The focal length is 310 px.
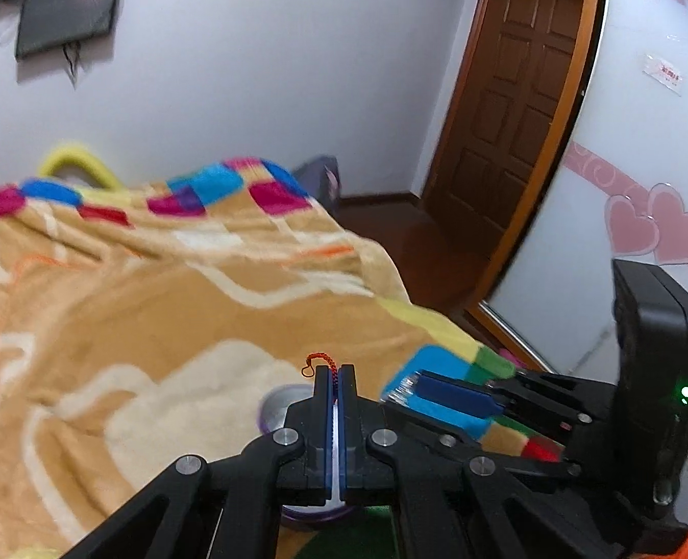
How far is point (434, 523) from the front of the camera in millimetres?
48

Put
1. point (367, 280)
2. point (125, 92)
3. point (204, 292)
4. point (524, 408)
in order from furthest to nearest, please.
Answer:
point (125, 92) → point (367, 280) → point (204, 292) → point (524, 408)

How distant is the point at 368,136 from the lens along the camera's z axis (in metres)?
1.642

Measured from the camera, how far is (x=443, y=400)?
167mm

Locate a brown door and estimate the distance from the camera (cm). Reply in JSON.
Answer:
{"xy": [504, 120], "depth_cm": 144.7}

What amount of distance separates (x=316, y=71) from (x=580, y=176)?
116.8 cm

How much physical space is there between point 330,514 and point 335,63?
1590mm

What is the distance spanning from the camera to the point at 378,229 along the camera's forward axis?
5.824ft

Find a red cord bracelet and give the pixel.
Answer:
(333, 365)

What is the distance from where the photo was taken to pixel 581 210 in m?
0.818

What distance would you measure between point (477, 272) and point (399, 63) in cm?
125.1

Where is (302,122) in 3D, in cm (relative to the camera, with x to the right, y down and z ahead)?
(-19.1, -75.1, 135.7)

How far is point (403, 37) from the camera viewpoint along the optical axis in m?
1.302

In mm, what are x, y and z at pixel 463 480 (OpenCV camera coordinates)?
(31, 50, 64)

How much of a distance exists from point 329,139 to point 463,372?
1.484 metres

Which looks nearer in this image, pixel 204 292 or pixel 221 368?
pixel 221 368

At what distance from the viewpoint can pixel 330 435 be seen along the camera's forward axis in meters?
0.082

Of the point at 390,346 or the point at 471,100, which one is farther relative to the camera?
the point at 471,100

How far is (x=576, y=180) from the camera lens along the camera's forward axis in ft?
2.644
